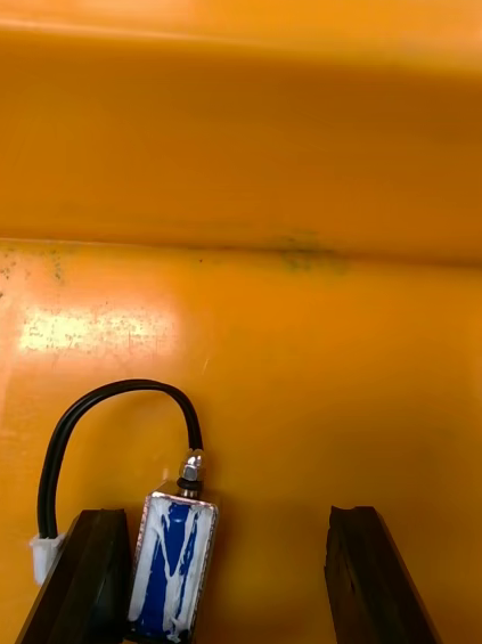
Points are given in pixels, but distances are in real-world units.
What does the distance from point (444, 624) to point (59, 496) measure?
96 millimetres

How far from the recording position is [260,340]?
0.384 ft

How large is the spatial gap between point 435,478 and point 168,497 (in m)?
0.07

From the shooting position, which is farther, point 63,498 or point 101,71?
point 63,498

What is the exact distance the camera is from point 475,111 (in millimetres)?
66

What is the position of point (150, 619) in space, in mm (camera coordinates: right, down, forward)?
(-19, 62, 94)

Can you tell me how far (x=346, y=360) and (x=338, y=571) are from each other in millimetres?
49

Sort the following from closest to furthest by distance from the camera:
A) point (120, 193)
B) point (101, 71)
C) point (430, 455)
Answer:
1. point (101, 71)
2. point (120, 193)
3. point (430, 455)

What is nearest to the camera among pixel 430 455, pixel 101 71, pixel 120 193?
pixel 101 71

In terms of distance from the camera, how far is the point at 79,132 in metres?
0.07

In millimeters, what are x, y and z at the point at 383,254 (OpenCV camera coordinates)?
(38, -18, 121)

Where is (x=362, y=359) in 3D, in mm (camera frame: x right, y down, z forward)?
(32, 10, 118)

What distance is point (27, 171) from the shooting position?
87 mm

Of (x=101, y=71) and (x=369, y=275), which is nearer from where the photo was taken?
(x=101, y=71)

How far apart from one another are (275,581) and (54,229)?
0.10 meters

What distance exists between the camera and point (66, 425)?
97mm

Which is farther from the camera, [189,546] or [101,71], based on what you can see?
[189,546]

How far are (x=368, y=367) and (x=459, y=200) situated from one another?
1.84 inches

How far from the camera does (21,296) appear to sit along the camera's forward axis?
114 millimetres

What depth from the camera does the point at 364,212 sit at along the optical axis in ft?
0.32

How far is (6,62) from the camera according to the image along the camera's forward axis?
0.195 ft

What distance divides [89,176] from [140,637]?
0.10m

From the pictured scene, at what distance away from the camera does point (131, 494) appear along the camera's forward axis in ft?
0.35
